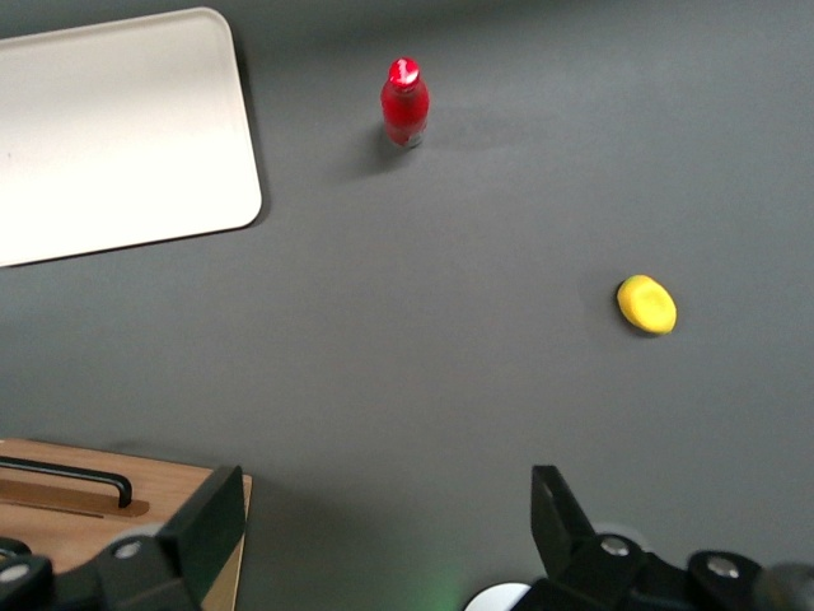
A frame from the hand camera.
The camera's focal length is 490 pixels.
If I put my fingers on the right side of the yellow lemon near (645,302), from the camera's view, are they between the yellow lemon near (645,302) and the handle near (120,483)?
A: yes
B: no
B: no
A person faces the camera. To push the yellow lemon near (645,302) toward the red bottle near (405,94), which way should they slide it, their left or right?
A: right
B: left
A: right
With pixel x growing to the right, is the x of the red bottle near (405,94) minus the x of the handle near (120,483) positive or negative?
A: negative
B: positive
B: positive
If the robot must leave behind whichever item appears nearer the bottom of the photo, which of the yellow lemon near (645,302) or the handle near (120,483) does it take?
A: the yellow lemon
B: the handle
A: the yellow lemon
